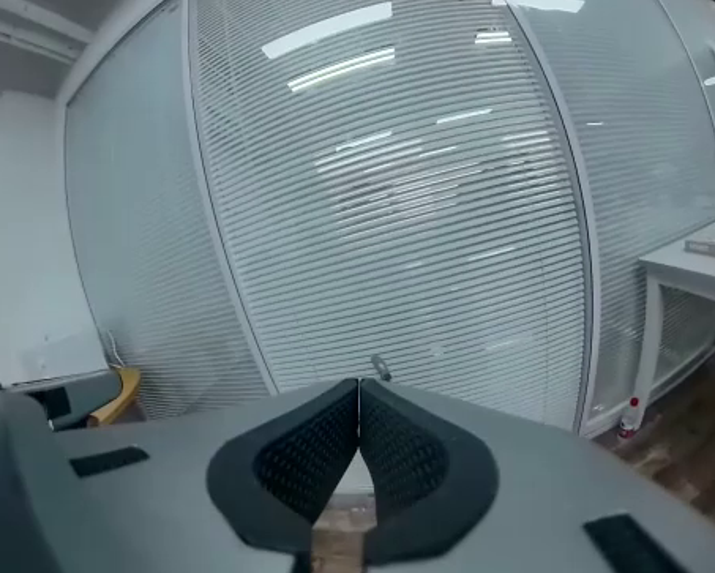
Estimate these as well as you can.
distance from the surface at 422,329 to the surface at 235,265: 51.9 cm.
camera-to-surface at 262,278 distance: 60.9 cm.
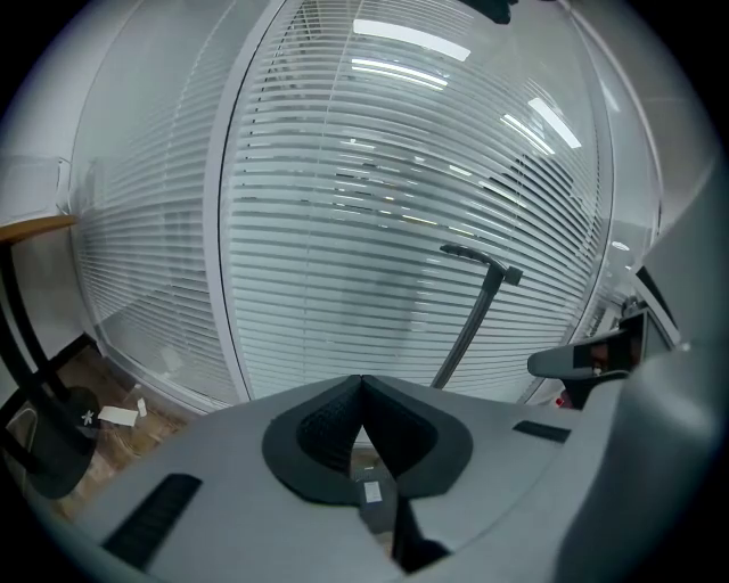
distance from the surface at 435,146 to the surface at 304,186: 21.0 cm.
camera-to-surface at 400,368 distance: 36.9 cm.
